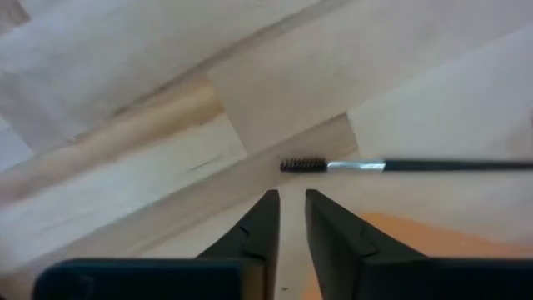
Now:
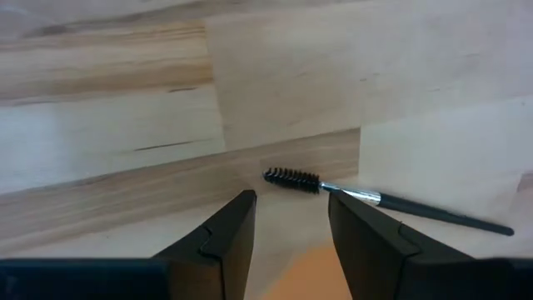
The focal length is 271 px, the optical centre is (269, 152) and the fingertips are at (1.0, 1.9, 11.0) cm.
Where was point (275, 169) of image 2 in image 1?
[286, 161]
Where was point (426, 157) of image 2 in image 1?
[417, 119]
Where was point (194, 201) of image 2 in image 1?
[237, 198]
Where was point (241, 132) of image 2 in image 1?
[256, 139]
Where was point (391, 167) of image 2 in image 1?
[387, 135]
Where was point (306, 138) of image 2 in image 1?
[306, 131]
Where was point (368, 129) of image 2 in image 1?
[354, 111]
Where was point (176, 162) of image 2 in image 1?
[217, 173]
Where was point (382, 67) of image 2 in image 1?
[349, 60]
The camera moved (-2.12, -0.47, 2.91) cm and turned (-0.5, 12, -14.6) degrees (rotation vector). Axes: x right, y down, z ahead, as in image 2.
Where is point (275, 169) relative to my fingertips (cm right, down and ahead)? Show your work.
Match in image 1: (286, 161)
Lens distortion: small
Corrected for the turn = (286, 161) rotated by (0.5, -12, 14.6) degrees = (227, 155)
Disparity in x = 227 - 275 = -48 px
Pixels from centre = 227 - 269 = -42 px
Depth = (focal length · move right - pixels from centre · move ahead) / disparity = (271 · (-2.12) - (-42) · 2.91) / (-48) = (-574.52 - (-122.22)) / (-48) = -452.3 / (-48) = 9.4 cm
Right of the camera = (x - centre x) · depth / focal length = (275 - 269) · 9.4 / 271 = 0.2 cm
Down from the camera = (y - centre y) · depth / focal length = (169 - 152) · 9.4 / 271 = 0.6 cm
From the fingertips = (right, down, depth) - fingertips = (0.2, 0.6, 9.4) - (1.0, 1.9, 11.0) = (-0.8, -1.3, -1.6) cm
Would the fingertips close on that exact spot? maybe
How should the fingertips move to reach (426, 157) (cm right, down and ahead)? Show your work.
Match in image 1: (417, 119)
Lens distortion: small
Corrected for the turn = (417, 119) rotated by (0.5, -12, 14.6) degrees = (354, 148)
Disparity in x = 354 - 426 = -72 px
Pixels from centre = 354 - 269 = 85 px
Depth = (focal length · move right - pixels from centre · move ahead) / disparity = (271 · (-2.12) - 85 · 2.91) / (-72) = (-574.52 - 247.35) / (-72) = -821.87 / (-72) = 11.4 cm
Right of the camera = (x - centre x) · depth / focal length = (426 - 269) · 11.4 / 271 = 6.6 cm
Down from the camera = (y - centre y) · depth / focal length = (157 - 152) · 11.4 / 271 = 0.2 cm
From the fingertips = (right, down, depth) - fingertips = (6.6, 0.2, 11.4) - (1.0, 1.9, 11.0) = (5.6, -1.7, 0.4) cm
Would the fingertips close on that exact spot? no
